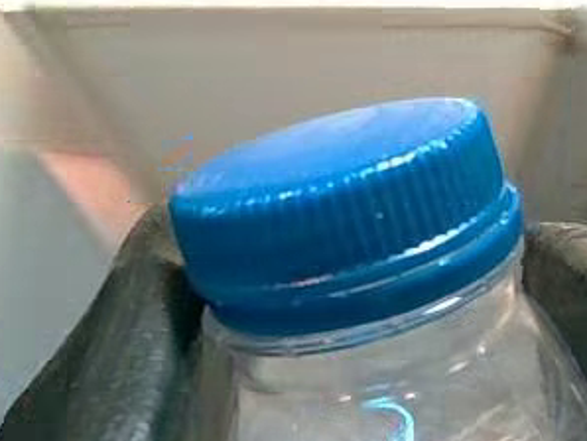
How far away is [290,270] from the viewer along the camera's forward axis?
6.7 centimetres

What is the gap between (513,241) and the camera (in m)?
0.075

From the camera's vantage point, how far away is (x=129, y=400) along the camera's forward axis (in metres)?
0.063

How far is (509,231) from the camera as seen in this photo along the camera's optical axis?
7.4 cm

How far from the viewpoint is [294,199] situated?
65 mm

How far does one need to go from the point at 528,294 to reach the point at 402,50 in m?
0.361

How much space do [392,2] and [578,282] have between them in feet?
1.120

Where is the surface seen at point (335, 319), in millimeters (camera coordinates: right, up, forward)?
(4, -8, 68)

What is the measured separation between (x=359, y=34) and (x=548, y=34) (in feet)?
0.329

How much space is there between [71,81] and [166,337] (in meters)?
0.444

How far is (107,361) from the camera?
0.067 m

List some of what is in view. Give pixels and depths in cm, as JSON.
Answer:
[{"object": "blue cap", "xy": [349, 191], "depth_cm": 6.5}]

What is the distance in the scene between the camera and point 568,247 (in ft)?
0.262

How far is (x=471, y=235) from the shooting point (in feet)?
0.230

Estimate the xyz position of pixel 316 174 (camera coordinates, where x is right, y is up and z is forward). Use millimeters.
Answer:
(2, 4, 67)
